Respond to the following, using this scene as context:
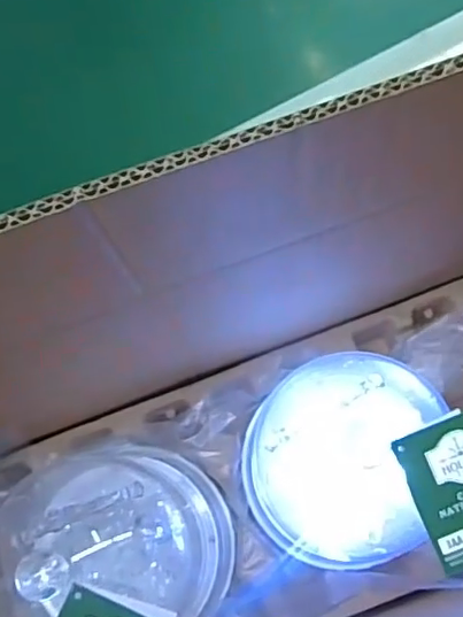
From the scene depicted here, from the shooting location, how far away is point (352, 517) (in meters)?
0.49

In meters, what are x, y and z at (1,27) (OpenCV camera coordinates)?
(-0.239, -0.294, 0.701)

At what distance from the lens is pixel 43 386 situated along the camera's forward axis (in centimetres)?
49.1

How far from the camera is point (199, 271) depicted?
549 millimetres

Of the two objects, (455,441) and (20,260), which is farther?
(20,260)

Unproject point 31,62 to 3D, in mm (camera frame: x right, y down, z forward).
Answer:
(-214, -263, 716)

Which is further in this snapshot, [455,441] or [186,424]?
[186,424]

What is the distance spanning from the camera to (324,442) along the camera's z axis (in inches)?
19.50

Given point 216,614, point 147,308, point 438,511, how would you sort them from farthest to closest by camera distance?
point 147,308 → point 216,614 → point 438,511

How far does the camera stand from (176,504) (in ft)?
1.58

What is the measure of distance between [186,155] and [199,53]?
63.1 cm

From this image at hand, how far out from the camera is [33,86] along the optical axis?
2.362ft

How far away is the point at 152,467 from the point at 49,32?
1.633ft

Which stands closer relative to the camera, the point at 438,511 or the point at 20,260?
the point at 438,511

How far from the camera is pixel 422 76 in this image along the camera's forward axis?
0.22 meters

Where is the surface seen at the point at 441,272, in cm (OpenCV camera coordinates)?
(17.2, -2.9, 52.4)

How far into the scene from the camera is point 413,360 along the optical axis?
1.601 feet

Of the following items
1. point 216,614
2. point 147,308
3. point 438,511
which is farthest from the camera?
point 147,308

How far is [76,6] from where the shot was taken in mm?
731

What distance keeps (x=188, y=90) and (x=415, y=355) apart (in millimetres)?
456

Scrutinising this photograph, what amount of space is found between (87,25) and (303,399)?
501 millimetres

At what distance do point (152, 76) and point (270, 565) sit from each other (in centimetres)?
56.0

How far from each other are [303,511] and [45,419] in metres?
0.21
